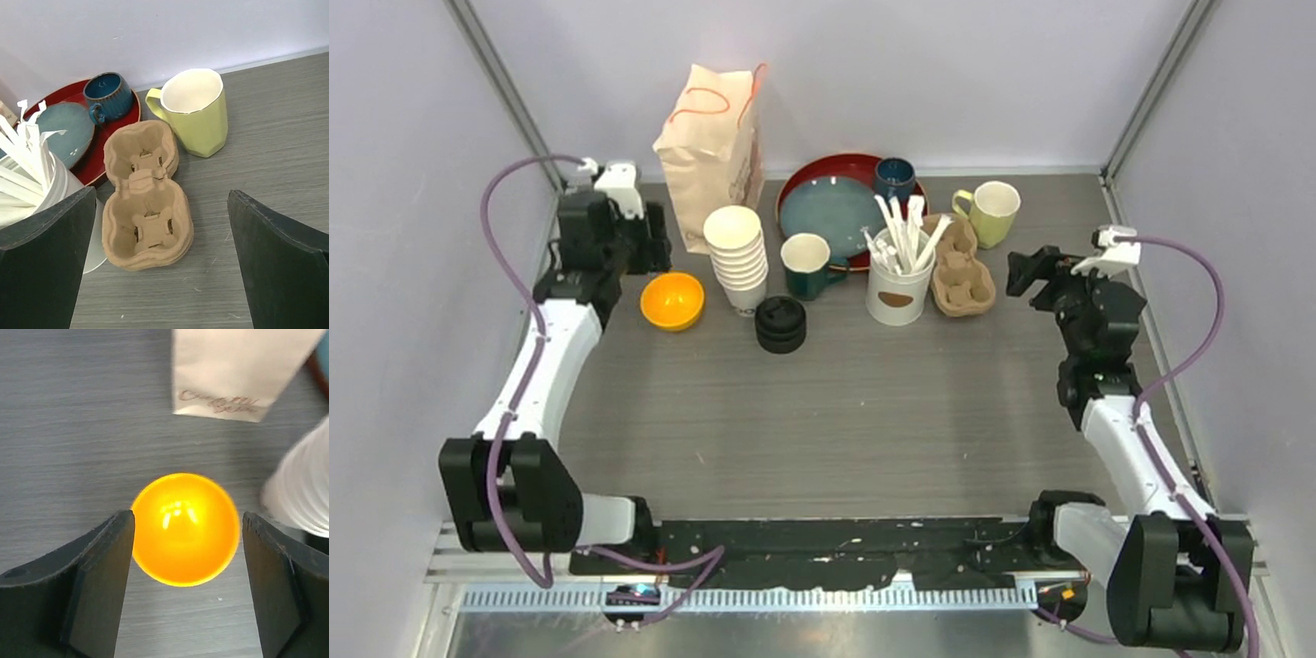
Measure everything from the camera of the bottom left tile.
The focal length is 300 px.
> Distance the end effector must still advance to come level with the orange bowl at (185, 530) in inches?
It's 3.4 in.
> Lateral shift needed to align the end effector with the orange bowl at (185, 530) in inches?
Maybe 0.2 in to the left.
